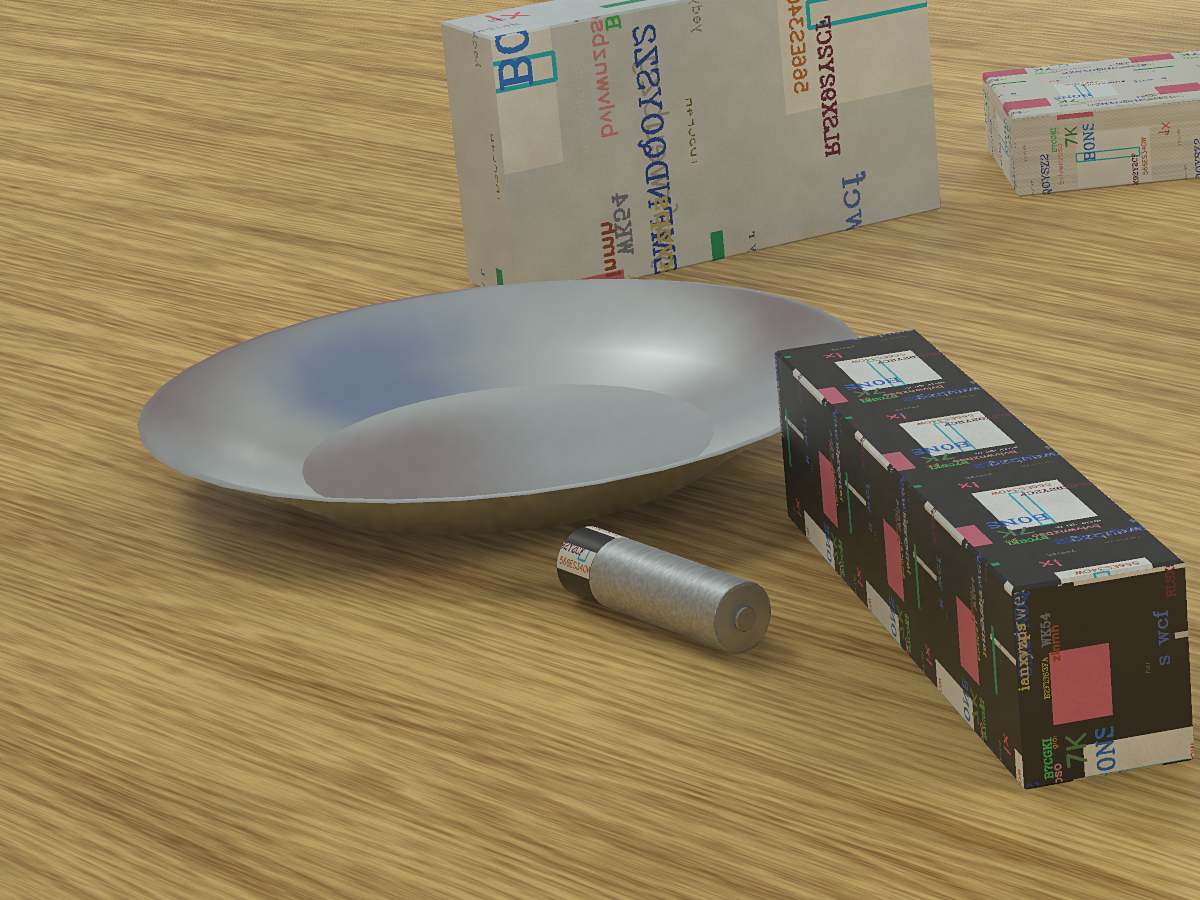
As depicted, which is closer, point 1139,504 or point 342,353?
point 1139,504

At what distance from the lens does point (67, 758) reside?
873 mm

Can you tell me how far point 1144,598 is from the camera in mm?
795

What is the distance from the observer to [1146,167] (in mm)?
1286

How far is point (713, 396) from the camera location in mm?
1078

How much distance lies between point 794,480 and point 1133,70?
0.411m

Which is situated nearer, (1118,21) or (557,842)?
(557,842)

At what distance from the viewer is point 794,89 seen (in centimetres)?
124.3

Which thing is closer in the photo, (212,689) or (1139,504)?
(212,689)

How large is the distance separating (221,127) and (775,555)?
0.616 m

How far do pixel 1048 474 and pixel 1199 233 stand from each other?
385 mm

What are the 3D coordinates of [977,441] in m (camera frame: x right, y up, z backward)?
(0.091, 0.002, -0.884)

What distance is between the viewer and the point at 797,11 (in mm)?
1237

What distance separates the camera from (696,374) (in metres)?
1.095

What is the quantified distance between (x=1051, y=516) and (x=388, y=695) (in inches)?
6.80

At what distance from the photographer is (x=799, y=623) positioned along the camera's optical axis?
912 millimetres

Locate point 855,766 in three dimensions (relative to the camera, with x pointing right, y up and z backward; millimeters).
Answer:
(58, -71, -824)
